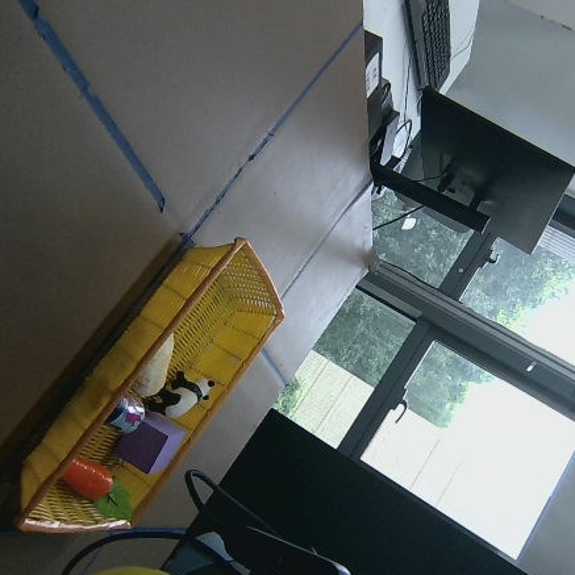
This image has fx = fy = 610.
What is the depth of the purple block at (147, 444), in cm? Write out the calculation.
Physical span ≈ 7.7 cm
Edge pixels: (134, 465), (166, 417)
Apparent span = sqrt((166 - 134)^2 + (465 - 417)^2) = 58 px
Depth = focal length * physical span / apparent span = 610 * 7.7 / 58 = 81.0 cm
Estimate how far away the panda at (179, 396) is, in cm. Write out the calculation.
Physical span ≈ 7.5 cm
Edge pixels: (162, 414), (200, 377)
Apparent span = sqrt((200 - 162)^2 + (414 - 377)^2) = 53 px
Depth = focal length * physical span / apparent span = 610 * 7.5 / 53 = 86.3 cm
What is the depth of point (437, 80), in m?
1.575
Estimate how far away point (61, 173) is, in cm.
51.8
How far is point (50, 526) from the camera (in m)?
0.685
